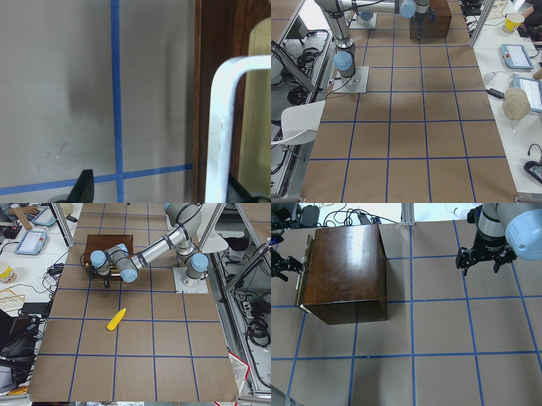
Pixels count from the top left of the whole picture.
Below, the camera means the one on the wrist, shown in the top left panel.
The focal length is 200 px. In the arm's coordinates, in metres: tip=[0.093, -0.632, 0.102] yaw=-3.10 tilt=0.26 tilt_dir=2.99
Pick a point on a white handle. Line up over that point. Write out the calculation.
White handle: at (222, 127)
Going straight down, the gripper lands at: (126, 133)
Gap right in the picture ≈ 0.042 m
Gap up in the picture ≈ 0.042 m
Picture right, in the arm's axes = (cos(yaw), sin(yaw)) = (cos(-3.10), sin(-3.10)) = (-0.999, -0.042)
Picture up, in the arm's axes = (-sin(yaw), cos(yaw)) = (0.042, -0.999)
Move = gap right × picture right + gap up × picture up = 0.042 × (-0.999, -0.042) + 0.042 × (0.042, -0.999) = (-0.040, -0.044) m
New position = tip + move = (0.093, -0.632) + (-0.040, -0.044) = (0.053, -0.676) m
Length of the move = √((-0.040)² + (-0.044)²) = 0.059 m
Lined up already (within 0.02 m)? 0.059 ≥ 0.02, so no
